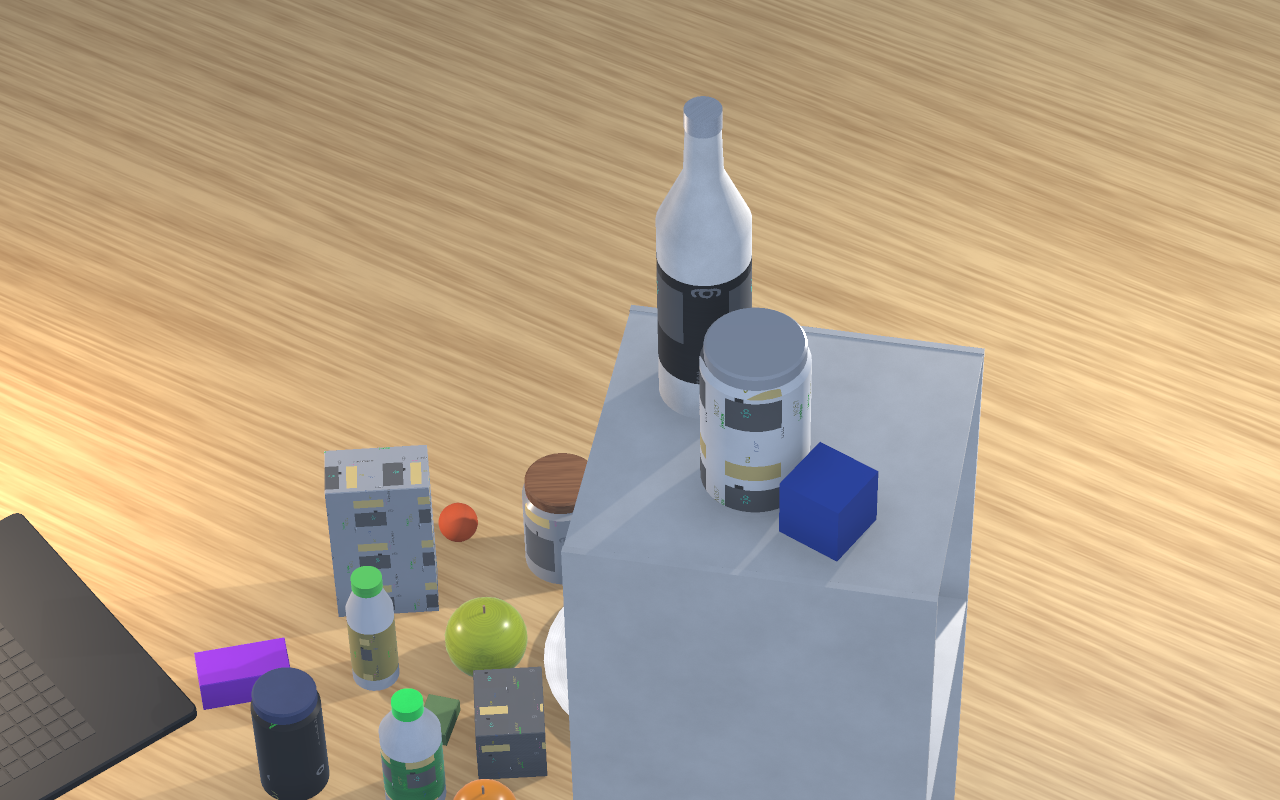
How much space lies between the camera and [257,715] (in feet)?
11.514

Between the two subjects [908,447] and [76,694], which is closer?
[908,447]

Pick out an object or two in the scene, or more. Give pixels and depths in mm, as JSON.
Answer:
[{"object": "jar", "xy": [289, 734], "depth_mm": 3503}, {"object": "bottle", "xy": [411, 750], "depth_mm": 3498}]

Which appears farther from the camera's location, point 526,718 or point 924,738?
point 526,718

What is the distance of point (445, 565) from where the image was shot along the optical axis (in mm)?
3791

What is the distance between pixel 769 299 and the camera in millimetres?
4052

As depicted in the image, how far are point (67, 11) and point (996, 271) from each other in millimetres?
1153

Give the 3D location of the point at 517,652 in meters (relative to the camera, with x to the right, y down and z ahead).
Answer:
(-0.119, 0.245, 3.651)

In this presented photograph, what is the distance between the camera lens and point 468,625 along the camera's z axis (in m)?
3.641

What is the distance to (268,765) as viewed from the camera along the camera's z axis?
3.545 m

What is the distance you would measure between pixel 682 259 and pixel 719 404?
0.397 ft

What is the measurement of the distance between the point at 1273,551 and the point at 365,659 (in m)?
0.918

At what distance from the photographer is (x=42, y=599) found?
3752 millimetres

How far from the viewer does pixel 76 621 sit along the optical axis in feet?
12.241

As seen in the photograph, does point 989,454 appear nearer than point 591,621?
No

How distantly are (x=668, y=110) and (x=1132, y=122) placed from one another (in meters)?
0.524

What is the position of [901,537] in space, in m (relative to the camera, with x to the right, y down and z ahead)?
(0.206, 0.108, 2.970)

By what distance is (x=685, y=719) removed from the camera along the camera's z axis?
3.083 meters
